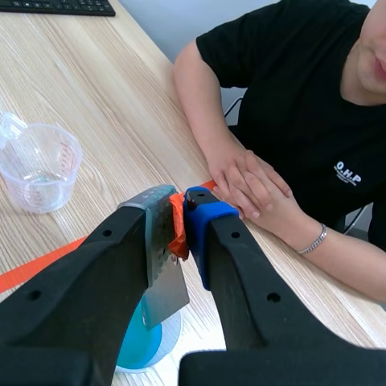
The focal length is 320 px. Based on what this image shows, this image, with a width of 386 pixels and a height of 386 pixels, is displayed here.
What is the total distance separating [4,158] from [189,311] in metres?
0.299

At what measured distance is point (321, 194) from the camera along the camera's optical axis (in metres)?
0.627

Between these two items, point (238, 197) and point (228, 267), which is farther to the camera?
point (238, 197)

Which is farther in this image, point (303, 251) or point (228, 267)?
point (303, 251)

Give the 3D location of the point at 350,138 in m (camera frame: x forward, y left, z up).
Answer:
(0.537, -0.277, 0.097)

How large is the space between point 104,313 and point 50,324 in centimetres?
2.3

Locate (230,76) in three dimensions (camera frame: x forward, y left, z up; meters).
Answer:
(0.646, -0.078, 0.241)

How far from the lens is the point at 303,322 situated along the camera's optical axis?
59mm

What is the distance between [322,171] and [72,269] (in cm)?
59.3

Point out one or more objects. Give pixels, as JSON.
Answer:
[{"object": "blue beaker", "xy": [140, 343]}]

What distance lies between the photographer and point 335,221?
0.681 metres

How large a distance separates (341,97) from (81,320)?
56.1 cm

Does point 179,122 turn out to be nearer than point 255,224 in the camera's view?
No

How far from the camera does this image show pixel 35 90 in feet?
1.774

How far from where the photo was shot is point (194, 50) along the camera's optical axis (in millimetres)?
648

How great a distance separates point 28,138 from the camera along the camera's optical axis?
402 millimetres

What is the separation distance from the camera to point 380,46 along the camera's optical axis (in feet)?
1.250

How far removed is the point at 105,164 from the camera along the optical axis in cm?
50.9
